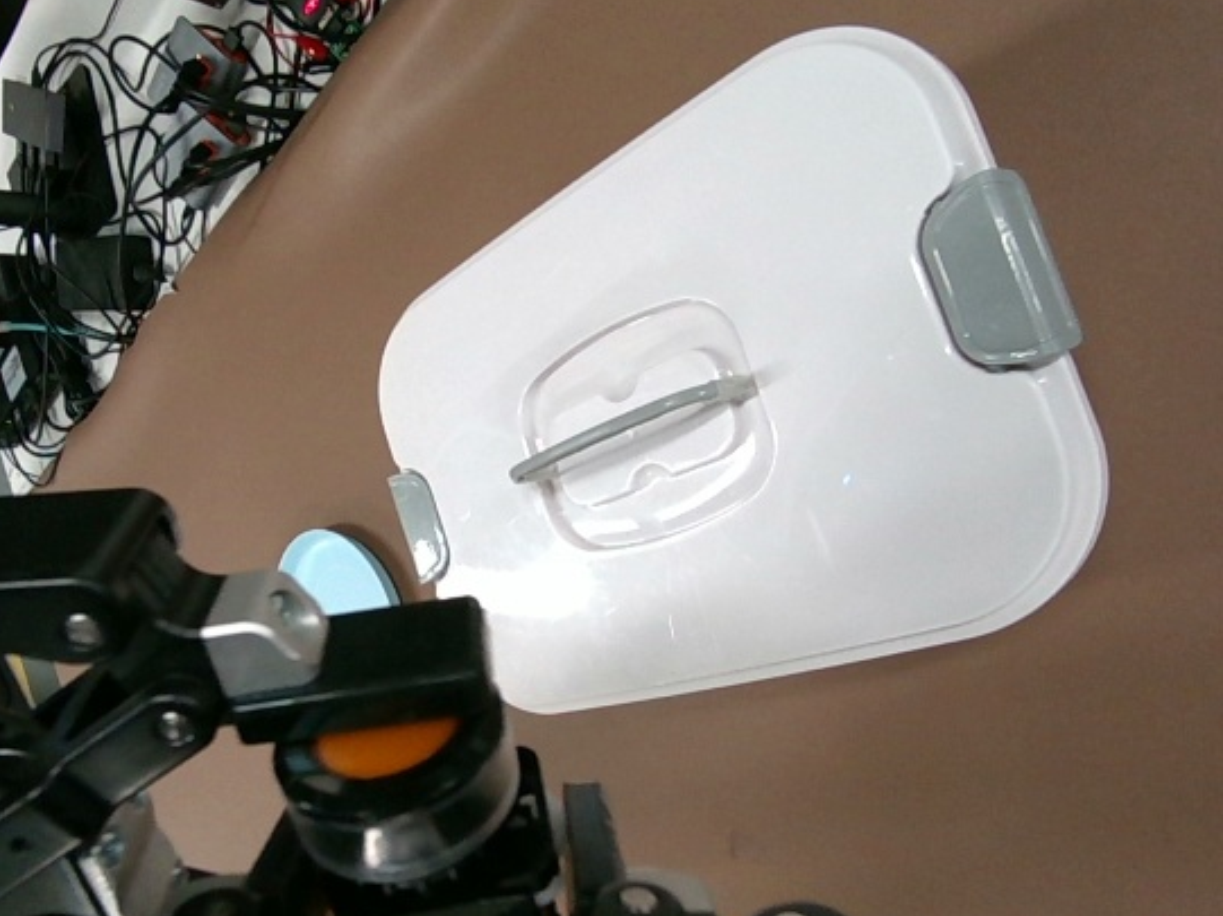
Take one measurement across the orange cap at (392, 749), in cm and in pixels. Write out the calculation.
Physical size ≈ 1.9 cm
Endpoints: (320, 760), (448, 742)
Size in the image = √((448 − 320)² + (760 − 742)²) = 129 px
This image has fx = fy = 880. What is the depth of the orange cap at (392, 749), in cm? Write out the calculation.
Distance = focal length × physical size ÷ size in the image = 880 × 1.9 ÷ 129 = 13.0 cm
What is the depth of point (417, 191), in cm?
67.7
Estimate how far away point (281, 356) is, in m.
0.823
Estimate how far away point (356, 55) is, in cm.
70.0
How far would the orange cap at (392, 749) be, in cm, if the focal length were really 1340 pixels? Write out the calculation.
Distance = focal length × physical size ÷ size in the image = 1340 × 1.9 ÷ 129 = 19.7 cm
